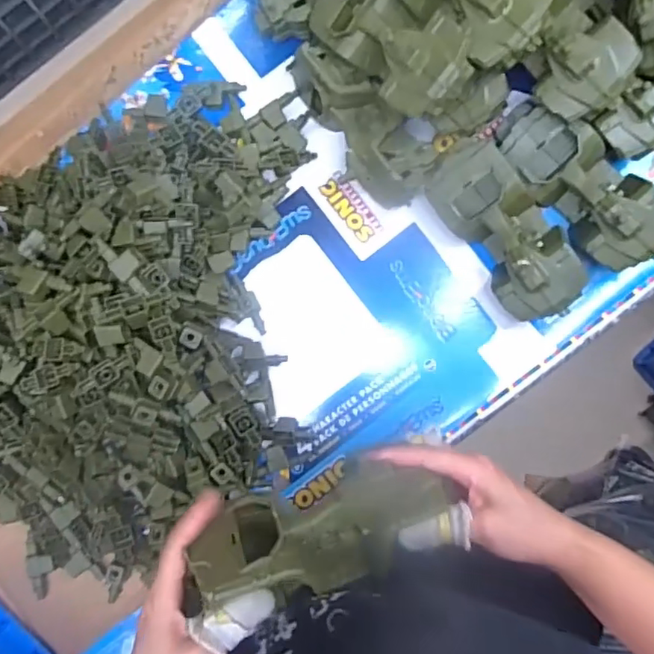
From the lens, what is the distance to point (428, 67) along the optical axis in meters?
0.47

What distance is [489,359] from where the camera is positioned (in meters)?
0.60

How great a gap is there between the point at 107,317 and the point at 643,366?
1212mm

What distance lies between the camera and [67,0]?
0.55 meters

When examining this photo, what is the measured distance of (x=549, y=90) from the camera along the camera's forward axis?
508 millimetres

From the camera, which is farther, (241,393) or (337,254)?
(337,254)

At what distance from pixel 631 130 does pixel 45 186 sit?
0.58 meters

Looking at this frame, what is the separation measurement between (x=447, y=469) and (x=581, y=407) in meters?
1.15

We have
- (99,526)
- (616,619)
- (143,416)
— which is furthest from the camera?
(99,526)

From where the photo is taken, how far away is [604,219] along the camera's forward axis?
53.1cm

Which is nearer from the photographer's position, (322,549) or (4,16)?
(322,549)

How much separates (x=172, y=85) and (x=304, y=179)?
0.18 meters

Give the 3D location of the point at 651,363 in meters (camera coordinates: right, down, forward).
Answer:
(0.714, 0.080, 1.279)

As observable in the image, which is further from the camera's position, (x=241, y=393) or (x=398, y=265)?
(x=398, y=265)

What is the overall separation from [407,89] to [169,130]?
0.792ft

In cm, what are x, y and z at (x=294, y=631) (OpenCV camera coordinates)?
(-2.1, 19.2, 35.8)

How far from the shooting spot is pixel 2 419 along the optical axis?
21.16 inches

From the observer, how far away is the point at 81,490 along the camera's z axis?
1.795ft

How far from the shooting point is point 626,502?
1016mm

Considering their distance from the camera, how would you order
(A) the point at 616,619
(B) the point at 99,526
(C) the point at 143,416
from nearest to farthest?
(A) the point at 616,619, (C) the point at 143,416, (B) the point at 99,526

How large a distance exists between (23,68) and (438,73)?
1.412 feet

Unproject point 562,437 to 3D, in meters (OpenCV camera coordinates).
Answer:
(0.583, 0.273, 1.429)

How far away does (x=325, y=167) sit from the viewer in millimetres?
604
